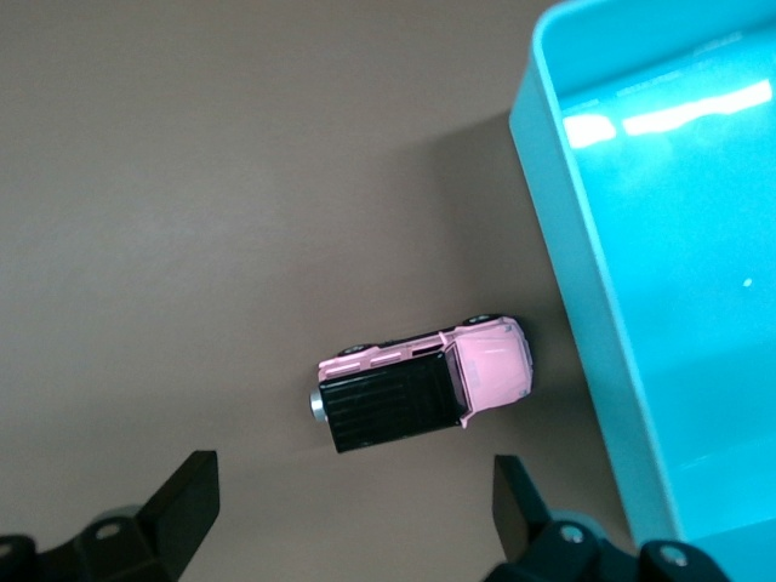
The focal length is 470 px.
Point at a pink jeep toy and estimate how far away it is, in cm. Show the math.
Location: (403, 388)
Opposite edges: (311, 410), (529, 357)
Apparent span = √((529 - 311)² + (410 - 357)²) = 224 px
True span ≈ 13.1 cm
Depth = focal length · true span / apparent span = 470 · 13.1 / 224 = 27.5 cm
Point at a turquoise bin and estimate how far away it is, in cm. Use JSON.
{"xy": [643, 121], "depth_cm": 28.3}
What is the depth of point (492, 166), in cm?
29.0
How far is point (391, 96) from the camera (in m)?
0.289
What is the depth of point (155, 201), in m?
0.299
